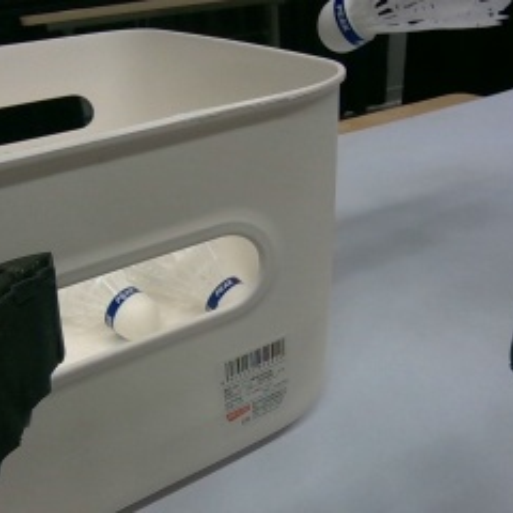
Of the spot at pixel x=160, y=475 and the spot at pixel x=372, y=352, the spot at pixel x=160, y=475 is higher.
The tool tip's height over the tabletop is 11.1 cm.
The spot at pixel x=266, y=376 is 4.6 cm above the tabletop.
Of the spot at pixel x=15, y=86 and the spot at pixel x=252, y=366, the spot at pixel x=252, y=366 is lower.
